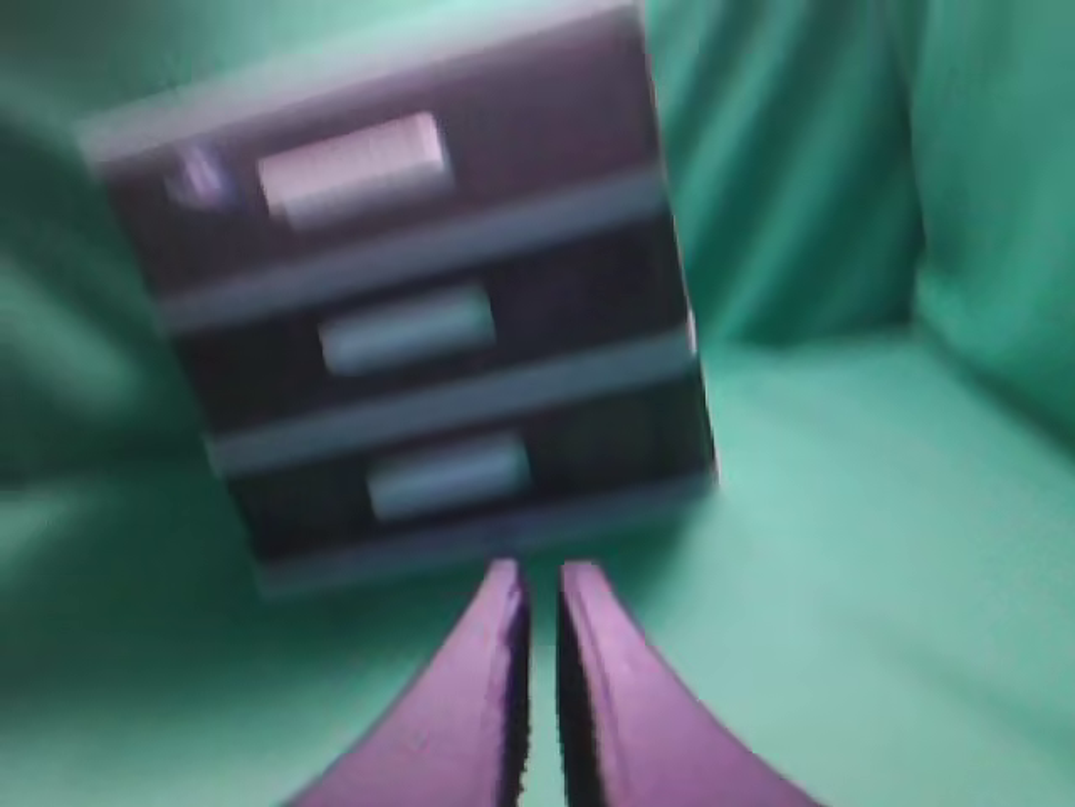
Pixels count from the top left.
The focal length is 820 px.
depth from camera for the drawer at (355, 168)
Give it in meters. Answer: 0.469m or so.
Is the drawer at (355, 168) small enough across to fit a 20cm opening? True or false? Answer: true
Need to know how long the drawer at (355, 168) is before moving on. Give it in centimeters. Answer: It's 31.8cm long.
